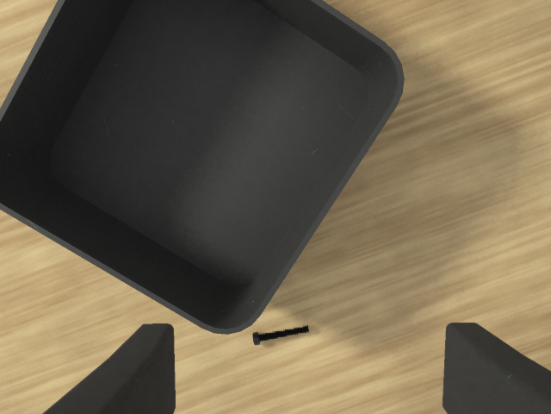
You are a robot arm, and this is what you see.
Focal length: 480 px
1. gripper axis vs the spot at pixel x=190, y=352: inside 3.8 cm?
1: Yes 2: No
2: No
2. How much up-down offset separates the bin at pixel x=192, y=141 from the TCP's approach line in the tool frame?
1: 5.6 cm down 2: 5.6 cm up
2: 5.6 cm up
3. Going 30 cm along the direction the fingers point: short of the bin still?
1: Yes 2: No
2: No
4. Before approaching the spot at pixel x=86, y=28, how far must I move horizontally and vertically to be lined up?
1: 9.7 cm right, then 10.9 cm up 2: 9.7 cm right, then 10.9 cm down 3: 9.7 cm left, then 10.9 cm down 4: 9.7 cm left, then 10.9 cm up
4: 9.7 cm left, then 10.9 cm up
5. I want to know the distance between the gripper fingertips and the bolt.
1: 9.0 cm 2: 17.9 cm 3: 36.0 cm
2: 17.9 cm
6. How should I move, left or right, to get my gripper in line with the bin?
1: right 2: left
2: left
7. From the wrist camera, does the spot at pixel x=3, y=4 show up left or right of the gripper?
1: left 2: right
1: left
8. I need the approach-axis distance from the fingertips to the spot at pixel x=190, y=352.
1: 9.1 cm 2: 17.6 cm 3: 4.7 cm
2: 17.6 cm
